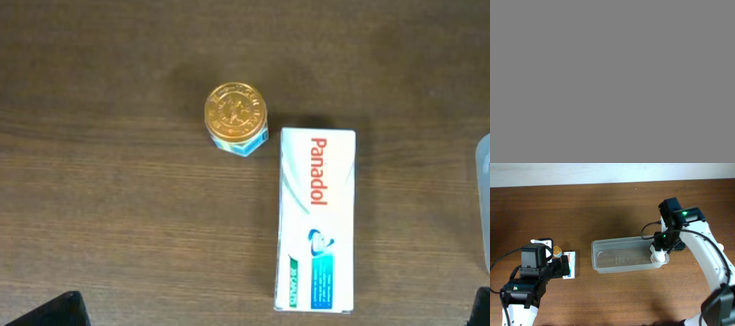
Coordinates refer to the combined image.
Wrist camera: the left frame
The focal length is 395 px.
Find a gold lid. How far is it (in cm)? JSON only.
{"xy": [235, 113], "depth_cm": 24.9}
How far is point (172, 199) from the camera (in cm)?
28.9
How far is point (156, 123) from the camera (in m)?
0.300
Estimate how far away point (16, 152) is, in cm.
29.5
